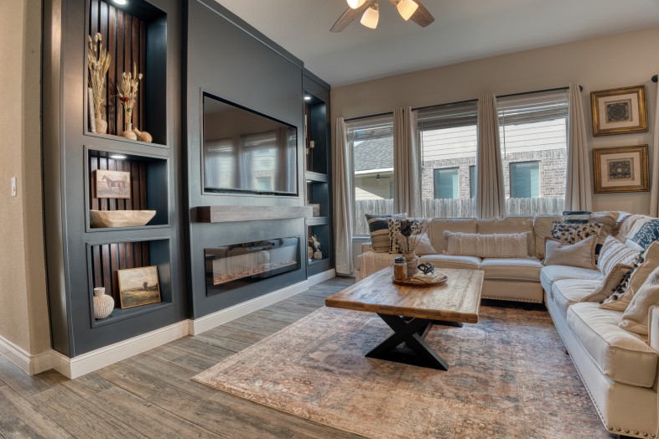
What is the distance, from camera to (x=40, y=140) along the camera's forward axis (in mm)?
2224

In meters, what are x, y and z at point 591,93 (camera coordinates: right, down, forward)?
(2.97, -1.43, 3.87)

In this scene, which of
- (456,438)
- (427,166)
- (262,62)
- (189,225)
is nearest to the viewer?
(456,438)

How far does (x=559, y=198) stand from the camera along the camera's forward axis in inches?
158

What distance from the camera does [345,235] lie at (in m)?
5.08

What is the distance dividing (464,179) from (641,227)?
2.04 meters

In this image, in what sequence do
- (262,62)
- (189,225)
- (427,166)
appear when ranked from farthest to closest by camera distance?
1. (427,166)
2. (262,62)
3. (189,225)

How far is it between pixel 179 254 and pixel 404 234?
1.81m

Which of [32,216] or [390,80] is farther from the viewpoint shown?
[390,80]

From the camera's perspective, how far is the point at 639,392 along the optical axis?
4.56 ft

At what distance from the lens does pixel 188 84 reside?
2.79 m

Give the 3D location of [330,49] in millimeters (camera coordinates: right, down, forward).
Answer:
(15, -1990, 3995)

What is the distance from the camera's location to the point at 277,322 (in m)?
3.12

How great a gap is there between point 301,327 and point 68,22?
2.69 meters

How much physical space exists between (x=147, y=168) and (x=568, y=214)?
13.7 ft

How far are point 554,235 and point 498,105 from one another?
5.82ft

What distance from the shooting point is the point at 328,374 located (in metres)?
2.08

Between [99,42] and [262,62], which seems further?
[262,62]

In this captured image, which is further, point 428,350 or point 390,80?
point 390,80

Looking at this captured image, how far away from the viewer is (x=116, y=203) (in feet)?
8.42

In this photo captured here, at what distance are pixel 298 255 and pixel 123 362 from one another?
7.45 feet

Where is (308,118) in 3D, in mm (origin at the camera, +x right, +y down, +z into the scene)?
(-313, -1542, 5198)

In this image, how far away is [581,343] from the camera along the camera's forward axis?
181 centimetres
